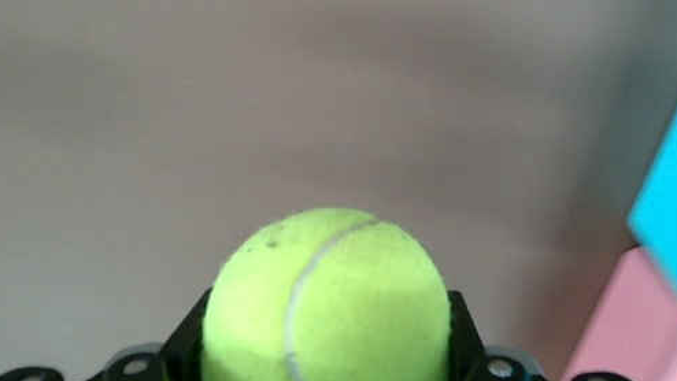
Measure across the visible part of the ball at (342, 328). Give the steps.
True size ≈ 5.6 cm
Edges: (203, 328), (450, 328)
Size in the image = 450 - 203 = 247 px
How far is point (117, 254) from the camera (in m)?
0.403
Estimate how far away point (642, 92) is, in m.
0.389
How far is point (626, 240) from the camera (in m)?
0.447
